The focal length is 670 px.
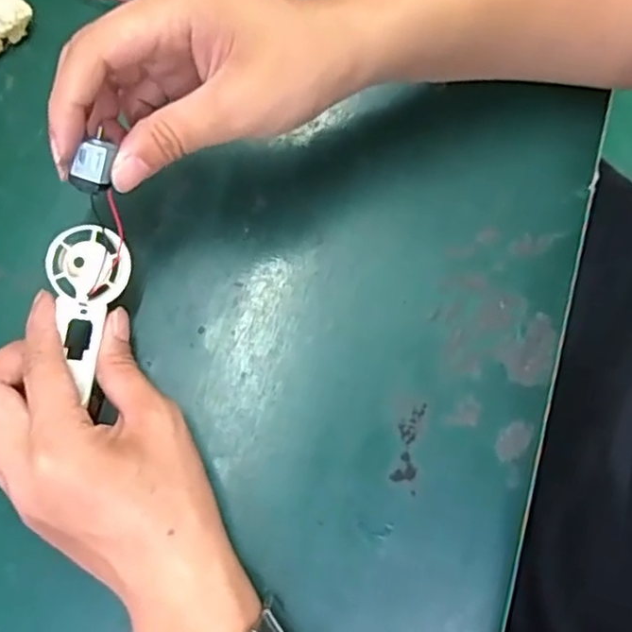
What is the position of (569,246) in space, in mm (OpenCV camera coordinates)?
(140, -39, 393)

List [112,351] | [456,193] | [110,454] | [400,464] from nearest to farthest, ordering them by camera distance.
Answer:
[110,454] < [112,351] < [400,464] < [456,193]

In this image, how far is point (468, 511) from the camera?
0.358 meters

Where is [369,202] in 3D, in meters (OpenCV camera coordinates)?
(0.030, -0.065, 0.390)

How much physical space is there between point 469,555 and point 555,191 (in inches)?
8.22

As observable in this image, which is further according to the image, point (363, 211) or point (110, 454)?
point (363, 211)

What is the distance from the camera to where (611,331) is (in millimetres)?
430

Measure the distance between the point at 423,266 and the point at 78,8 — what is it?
10.57 inches

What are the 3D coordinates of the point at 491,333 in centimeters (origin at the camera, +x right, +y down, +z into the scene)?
(9.4, 0.9, 37.9)

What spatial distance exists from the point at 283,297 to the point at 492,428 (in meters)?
0.131

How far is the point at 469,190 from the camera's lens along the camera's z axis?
0.401m

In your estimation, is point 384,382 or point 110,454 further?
point 384,382

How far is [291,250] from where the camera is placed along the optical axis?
381 millimetres

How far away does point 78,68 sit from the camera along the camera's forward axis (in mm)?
264

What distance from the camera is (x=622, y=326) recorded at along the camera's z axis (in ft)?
1.417

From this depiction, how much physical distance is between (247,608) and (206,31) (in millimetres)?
245

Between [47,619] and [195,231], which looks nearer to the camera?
[47,619]

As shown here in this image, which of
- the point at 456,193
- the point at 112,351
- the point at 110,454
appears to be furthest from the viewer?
the point at 456,193

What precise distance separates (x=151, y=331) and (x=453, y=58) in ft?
0.693

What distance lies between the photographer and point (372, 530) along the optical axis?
35.2 cm

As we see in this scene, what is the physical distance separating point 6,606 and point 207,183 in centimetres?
25.1

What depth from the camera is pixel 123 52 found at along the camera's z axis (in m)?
0.266

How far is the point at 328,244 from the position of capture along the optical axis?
384 millimetres
